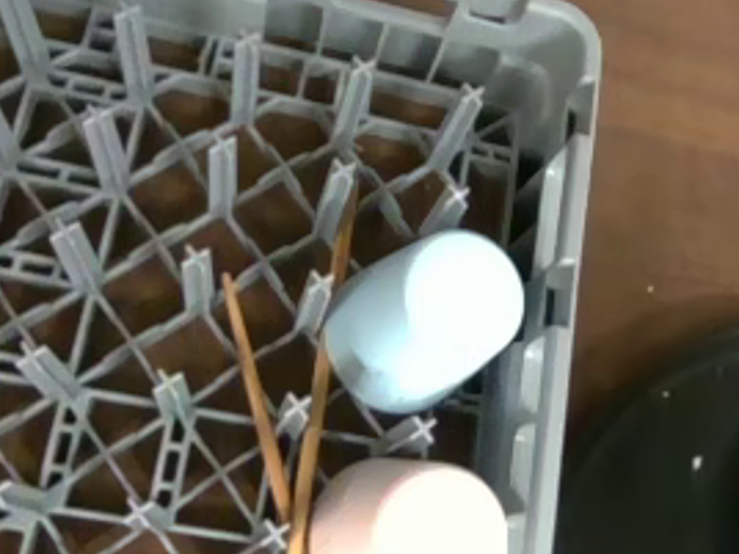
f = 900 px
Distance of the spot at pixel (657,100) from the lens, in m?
It's about 0.552 metres away.
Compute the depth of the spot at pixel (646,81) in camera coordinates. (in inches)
21.8 inches or so.
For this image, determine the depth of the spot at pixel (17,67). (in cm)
The depth is 48.3 centimetres.
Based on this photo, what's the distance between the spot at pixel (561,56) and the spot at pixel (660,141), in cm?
It's about 12.5 centimetres.
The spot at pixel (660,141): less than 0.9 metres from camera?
Yes
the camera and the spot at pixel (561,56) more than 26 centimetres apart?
Yes
